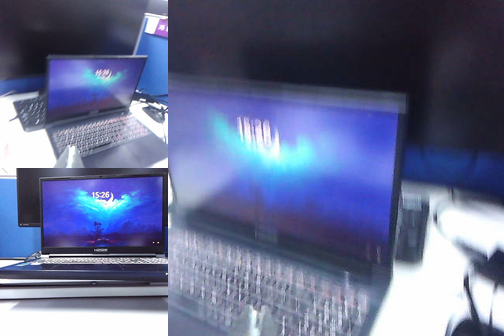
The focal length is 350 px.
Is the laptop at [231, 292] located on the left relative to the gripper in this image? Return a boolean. true
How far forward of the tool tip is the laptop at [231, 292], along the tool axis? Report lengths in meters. 0.236 metres
